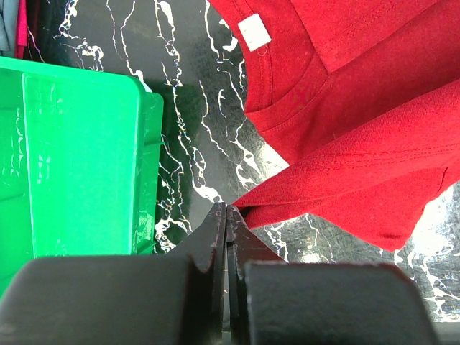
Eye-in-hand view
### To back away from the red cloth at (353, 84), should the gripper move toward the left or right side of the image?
Left.

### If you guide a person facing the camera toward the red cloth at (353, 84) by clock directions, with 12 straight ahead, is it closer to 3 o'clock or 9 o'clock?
9 o'clock.

